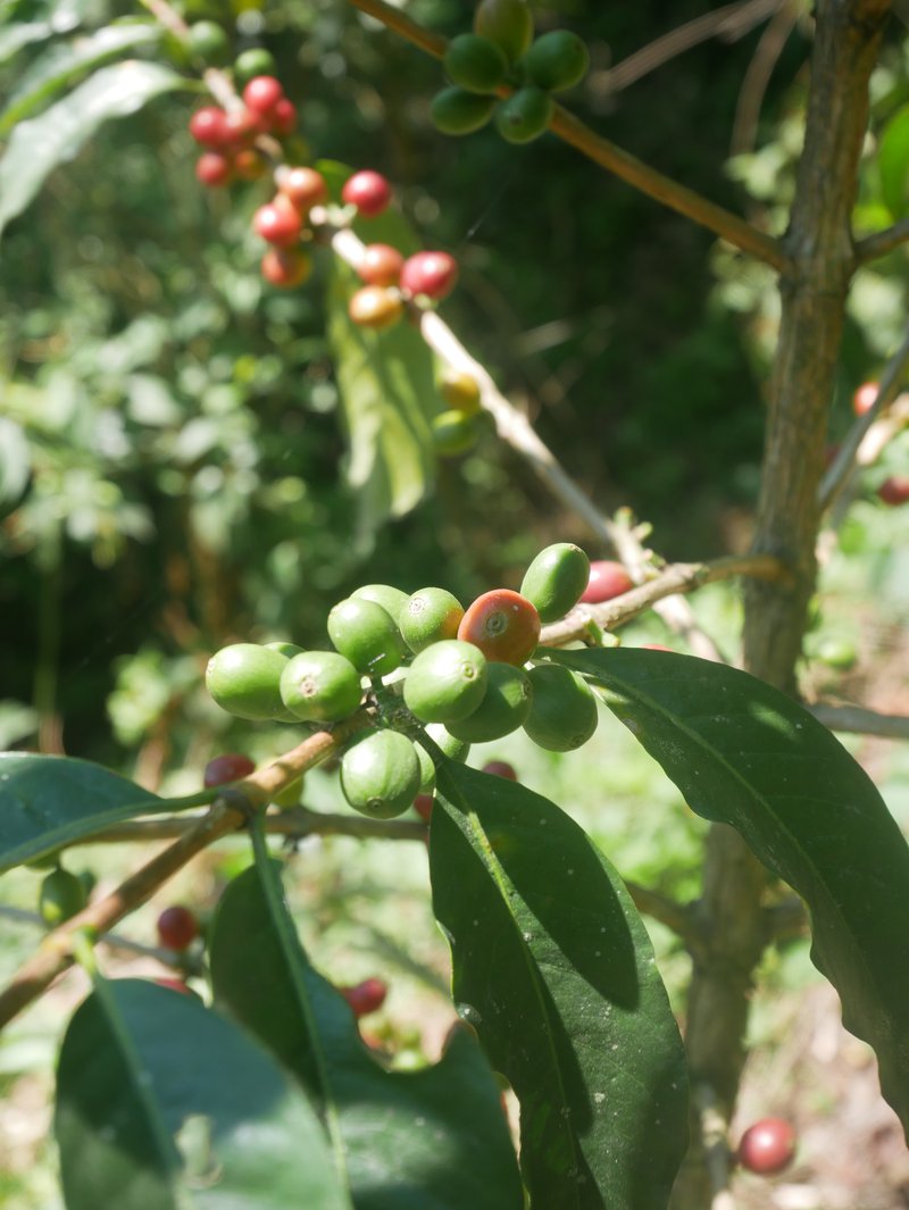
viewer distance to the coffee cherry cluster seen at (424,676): 24.7 cm.
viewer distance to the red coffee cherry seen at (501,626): 26.2 cm.
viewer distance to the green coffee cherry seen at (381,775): 24.5 cm.
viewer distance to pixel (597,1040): 25.6 cm.
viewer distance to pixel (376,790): 24.4 cm.
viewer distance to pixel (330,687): 24.8 cm.
